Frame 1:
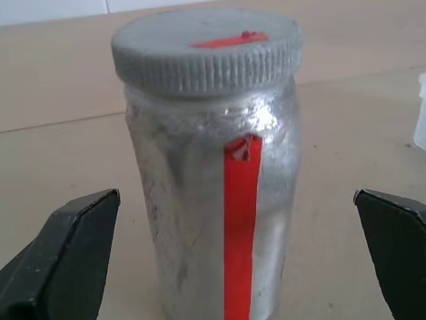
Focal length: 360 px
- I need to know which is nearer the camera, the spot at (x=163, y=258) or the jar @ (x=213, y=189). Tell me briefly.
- The jar @ (x=213, y=189) is in front.
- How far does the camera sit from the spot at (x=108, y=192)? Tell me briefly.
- The spot at (x=108, y=192) sits about 9.7 cm away.
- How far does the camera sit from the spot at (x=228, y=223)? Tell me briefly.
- Around 10.7 cm.
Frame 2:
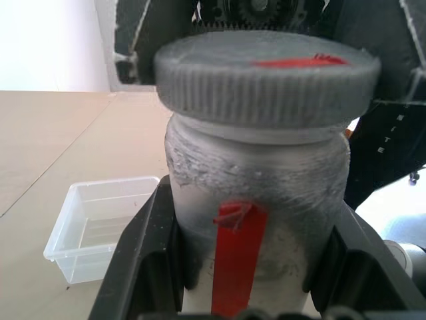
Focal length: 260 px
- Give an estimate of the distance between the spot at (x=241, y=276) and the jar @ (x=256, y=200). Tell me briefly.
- Estimated: 2.0 cm.
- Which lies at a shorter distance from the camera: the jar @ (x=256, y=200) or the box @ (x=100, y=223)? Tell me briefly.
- The jar, I think.
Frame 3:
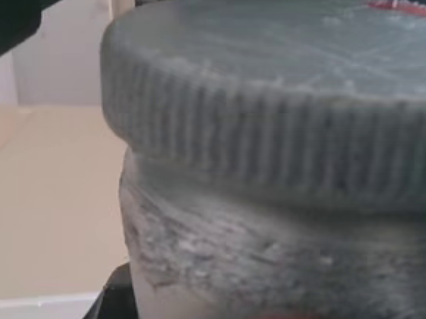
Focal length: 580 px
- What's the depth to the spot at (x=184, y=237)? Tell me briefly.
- Around 5.6 cm.
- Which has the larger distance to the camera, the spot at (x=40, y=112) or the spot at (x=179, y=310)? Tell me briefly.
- Farther: the spot at (x=40, y=112)
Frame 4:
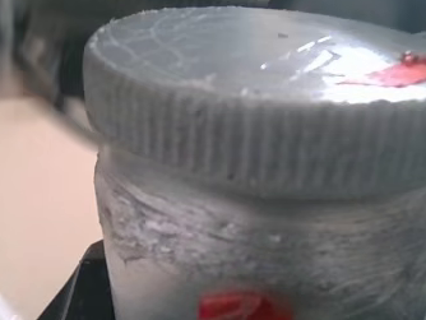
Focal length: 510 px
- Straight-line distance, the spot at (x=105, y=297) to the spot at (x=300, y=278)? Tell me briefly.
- About 2.9 cm.
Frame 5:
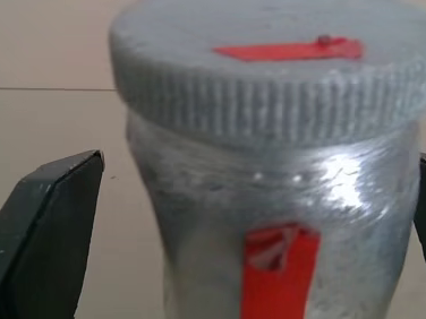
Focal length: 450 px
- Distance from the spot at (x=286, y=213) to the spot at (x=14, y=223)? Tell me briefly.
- Roughly 4.0 cm.
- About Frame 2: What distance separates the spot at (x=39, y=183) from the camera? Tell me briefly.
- Approximately 35.7 cm.
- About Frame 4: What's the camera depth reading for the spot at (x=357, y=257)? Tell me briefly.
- 5.5 cm, roughly.
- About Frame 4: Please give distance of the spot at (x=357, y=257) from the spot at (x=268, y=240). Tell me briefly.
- Approximately 1.0 cm.
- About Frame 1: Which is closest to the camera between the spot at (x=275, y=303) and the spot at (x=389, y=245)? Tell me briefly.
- The closer one is the spot at (x=389, y=245).
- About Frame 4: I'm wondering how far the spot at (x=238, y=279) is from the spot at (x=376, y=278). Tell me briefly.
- Straight line: 1.6 cm.
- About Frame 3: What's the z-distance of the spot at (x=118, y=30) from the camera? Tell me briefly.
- Depth: 6.4 cm.
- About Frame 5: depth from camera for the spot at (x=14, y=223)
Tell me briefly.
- Around 6.6 cm.
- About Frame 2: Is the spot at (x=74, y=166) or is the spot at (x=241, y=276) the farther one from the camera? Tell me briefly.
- The spot at (x=74, y=166) is farther.
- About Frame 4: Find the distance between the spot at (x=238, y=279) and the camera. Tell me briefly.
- 5.4 cm from the camera.
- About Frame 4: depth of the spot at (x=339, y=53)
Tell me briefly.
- It's 6.5 cm away.
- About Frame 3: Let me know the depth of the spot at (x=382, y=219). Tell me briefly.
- The spot at (x=382, y=219) sits about 5.3 cm away.
